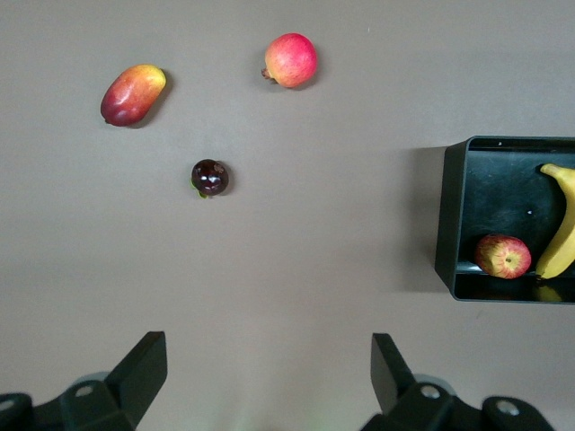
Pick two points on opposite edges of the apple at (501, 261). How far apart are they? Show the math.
Physical size ≈ 6.5 cm
Edge pixels: (498, 276), (508, 236)
Size in the image = √((508 − 498)² + (276 − 236)²) = 41 px
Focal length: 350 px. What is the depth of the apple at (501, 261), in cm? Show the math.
Depth = focal length × physical size ÷ size in the image = 350 × 6.5 ÷ 41 = 55.5 cm
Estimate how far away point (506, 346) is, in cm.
62.9
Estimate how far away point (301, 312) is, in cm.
64.1
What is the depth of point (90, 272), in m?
0.652
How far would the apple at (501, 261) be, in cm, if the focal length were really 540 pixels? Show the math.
Depth = focal length × physical size ÷ size in the image = 540 × 6.5 ÷ 41 = 85.6 cm
